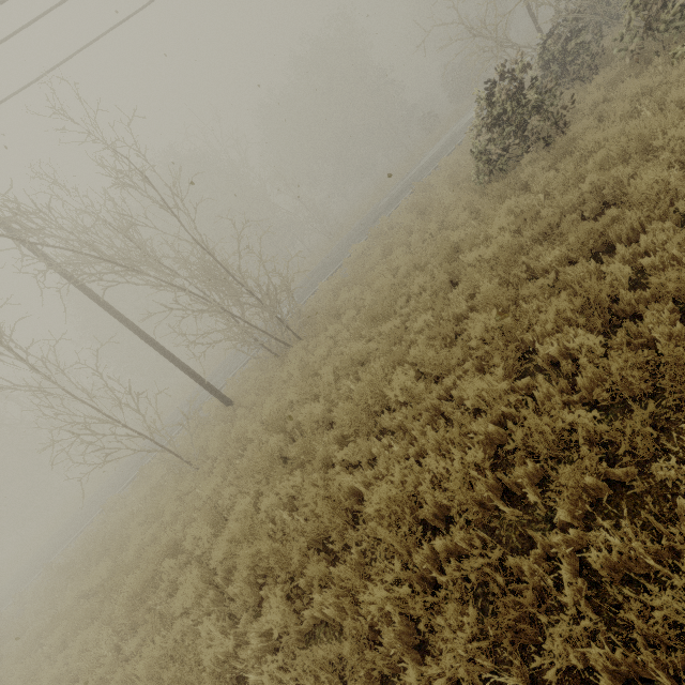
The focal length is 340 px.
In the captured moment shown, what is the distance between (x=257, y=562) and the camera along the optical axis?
525 cm

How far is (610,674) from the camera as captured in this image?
222 centimetres

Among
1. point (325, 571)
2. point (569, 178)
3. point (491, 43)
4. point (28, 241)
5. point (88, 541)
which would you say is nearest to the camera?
point (325, 571)

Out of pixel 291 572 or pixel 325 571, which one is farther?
pixel 291 572

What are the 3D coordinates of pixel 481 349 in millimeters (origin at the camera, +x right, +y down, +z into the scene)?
(2085, 105, 5152)

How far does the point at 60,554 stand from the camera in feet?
55.7

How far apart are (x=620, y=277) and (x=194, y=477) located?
11.0 metres

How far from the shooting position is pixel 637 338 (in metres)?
3.73

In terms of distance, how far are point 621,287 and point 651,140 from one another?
326cm

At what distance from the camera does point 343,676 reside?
3541 millimetres

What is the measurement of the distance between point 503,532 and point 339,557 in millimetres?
2250

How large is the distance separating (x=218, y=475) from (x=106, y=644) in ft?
11.6

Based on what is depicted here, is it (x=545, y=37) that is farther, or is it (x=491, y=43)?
(x=491, y=43)

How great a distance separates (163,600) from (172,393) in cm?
2994

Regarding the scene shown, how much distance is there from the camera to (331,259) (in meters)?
21.5

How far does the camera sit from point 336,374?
8719mm

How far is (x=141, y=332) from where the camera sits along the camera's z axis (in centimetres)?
1128

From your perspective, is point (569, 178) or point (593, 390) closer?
point (593, 390)

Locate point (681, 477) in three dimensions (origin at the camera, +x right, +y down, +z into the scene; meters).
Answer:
(2.65, 1.06, 2.68)

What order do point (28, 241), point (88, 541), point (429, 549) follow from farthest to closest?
point (88, 541)
point (28, 241)
point (429, 549)

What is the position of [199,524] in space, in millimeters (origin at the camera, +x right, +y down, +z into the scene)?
(-3083, 3938, 7391)

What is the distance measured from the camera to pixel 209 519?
7.48 meters
